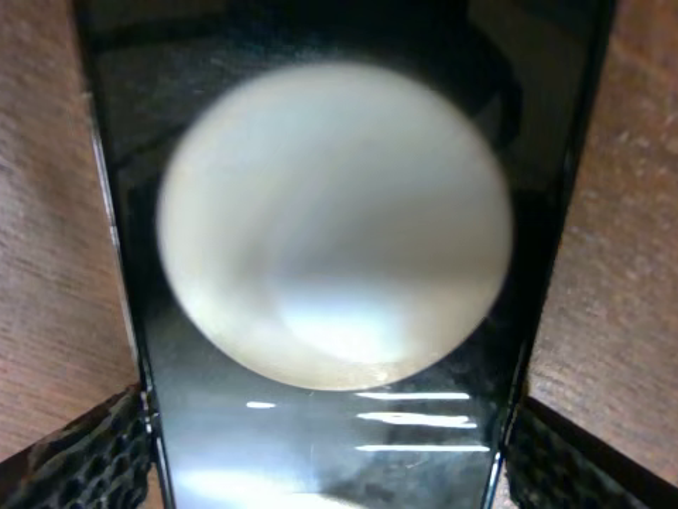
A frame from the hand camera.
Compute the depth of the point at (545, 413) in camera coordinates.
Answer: Approximately 8.4cm.
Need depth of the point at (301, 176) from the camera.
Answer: Approximately 7.2cm.
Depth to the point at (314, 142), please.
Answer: Approximately 7.1cm.
